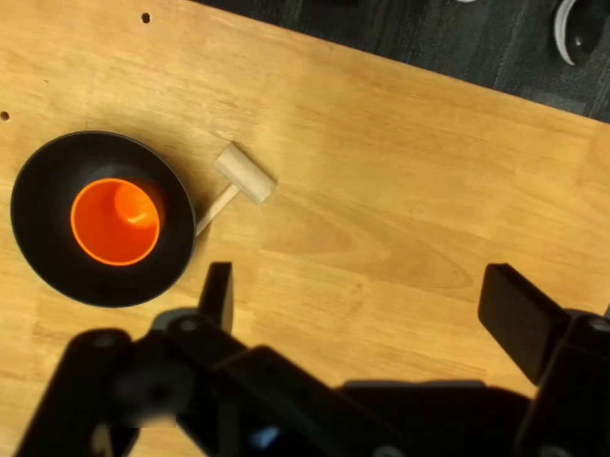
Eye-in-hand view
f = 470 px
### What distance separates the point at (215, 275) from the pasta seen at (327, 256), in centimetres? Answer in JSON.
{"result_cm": null}

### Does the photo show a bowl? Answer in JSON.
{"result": true}

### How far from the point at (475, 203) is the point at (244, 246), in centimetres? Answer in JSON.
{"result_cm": 24.7}

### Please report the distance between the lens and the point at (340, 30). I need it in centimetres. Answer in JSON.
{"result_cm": 114.0}

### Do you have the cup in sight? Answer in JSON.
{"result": true}

